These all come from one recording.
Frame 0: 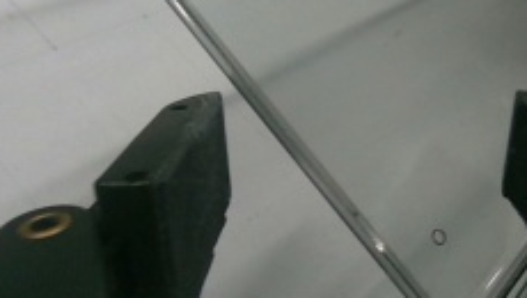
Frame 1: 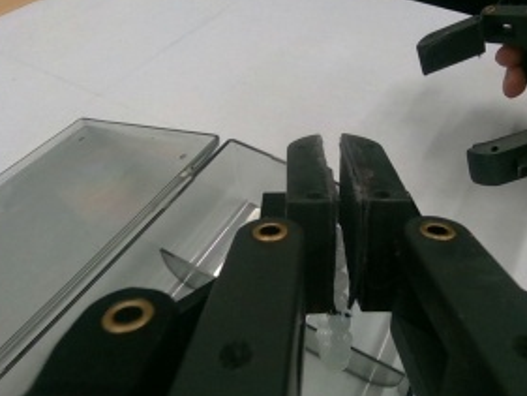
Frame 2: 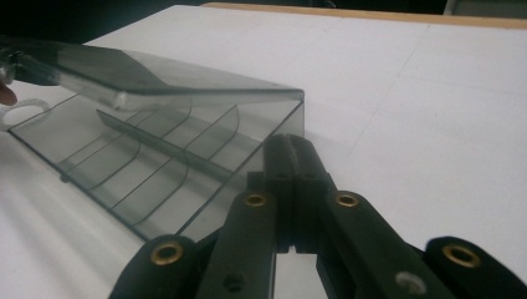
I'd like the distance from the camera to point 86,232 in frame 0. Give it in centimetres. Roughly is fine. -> 7
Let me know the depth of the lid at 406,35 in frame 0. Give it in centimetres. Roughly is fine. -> 19
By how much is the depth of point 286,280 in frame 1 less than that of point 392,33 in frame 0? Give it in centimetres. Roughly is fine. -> 13
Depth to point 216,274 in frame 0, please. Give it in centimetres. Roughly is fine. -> 12
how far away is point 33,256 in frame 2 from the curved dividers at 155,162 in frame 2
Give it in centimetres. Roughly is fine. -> 9
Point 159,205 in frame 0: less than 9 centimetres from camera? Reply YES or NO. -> YES.
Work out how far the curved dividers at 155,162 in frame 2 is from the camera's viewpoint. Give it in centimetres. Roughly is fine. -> 21
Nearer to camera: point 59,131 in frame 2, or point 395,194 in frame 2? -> point 395,194 in frame 2
